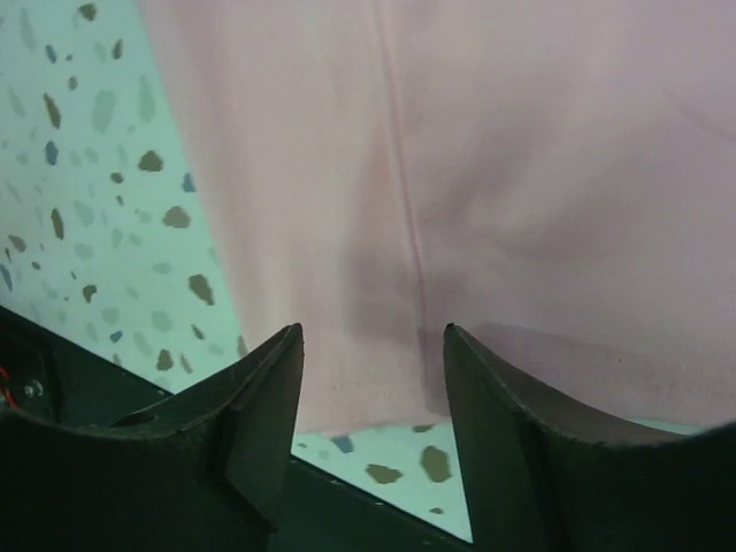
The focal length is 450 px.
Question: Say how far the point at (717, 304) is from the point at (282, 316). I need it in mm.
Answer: Roughly 170 millimetres

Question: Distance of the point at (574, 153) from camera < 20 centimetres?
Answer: Yes

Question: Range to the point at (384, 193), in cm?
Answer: Roughly 17.3 centimetres

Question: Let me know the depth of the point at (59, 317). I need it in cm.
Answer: Roughly 32.4 centimetres

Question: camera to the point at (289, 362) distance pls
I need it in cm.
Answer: Roughly 12.6 centimetres

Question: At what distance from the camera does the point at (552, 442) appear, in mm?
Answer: Roughly 60 millimetres

